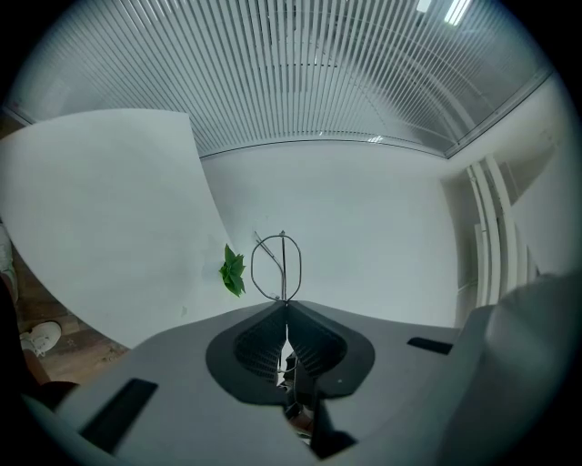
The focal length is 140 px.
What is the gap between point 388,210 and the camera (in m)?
0.710

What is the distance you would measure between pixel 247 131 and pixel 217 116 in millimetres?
141

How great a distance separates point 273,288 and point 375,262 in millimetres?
628

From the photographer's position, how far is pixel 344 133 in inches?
22.21

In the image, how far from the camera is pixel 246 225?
2.289 feet

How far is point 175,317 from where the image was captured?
271 millimetres

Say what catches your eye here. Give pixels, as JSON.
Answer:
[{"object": "wire glasses", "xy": [283, 268]}]

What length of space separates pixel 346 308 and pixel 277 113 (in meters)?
1.081

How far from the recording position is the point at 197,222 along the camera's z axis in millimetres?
440

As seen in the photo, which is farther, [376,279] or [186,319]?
[376,279]

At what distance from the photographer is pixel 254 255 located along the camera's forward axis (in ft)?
2.401

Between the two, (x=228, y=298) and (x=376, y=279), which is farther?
(x=376, y=279)

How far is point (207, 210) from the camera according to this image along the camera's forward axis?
20.00 inches

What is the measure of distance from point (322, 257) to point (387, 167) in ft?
2.108

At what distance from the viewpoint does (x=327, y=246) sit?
72.7 centimetres

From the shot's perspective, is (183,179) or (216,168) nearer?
(183,179)

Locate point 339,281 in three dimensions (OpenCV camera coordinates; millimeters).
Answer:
(282, 291, 745)

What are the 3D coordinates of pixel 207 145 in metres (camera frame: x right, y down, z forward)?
(-0.384, -0.400, 0.515)
